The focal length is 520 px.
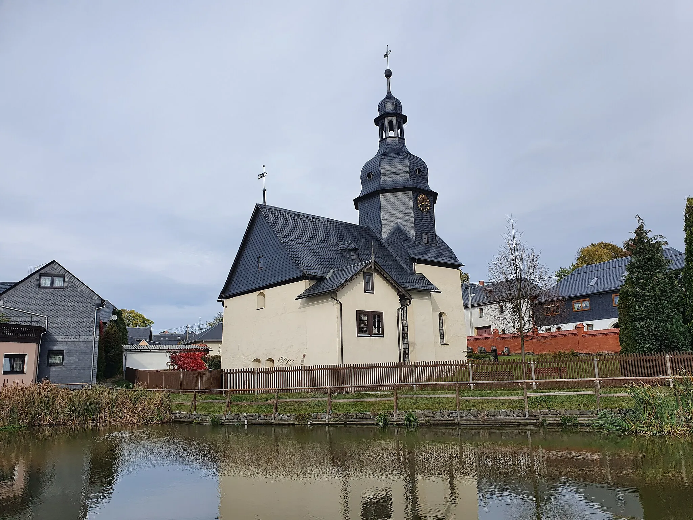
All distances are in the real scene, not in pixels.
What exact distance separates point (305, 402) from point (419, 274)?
542 inches

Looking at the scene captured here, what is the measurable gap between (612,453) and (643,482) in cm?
293

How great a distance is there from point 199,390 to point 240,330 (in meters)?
6.26

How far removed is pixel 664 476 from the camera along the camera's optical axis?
9000mm

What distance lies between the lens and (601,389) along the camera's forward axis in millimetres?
16125

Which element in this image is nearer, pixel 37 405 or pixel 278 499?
pixel 278 499

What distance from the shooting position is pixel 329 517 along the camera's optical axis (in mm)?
7266

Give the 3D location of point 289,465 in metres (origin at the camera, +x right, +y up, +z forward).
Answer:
(-1.22, -4.39, 11.20)

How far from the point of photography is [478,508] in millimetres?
7562

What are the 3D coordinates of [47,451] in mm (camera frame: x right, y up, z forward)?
(-7961, -5105, 13961)

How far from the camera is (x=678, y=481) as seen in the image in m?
8.60

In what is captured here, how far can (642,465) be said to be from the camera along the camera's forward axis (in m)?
9.98

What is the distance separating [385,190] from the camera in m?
33.1

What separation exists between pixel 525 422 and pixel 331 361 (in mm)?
9805

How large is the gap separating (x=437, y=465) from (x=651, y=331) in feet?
43.3

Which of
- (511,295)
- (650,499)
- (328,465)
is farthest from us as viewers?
(511,295)

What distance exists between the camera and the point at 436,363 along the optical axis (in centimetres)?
2044

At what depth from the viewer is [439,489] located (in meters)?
8.69

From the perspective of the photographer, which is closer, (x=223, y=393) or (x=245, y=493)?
(x=245, y=493)

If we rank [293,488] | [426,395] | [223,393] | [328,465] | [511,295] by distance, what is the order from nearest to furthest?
[293,488] < [328,465] < [426,395] < [223,393] < [511,295]

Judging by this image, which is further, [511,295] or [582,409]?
[511,295]

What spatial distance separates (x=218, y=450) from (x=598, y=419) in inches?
419

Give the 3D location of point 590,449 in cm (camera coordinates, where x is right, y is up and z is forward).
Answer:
(563, -435, 1206)
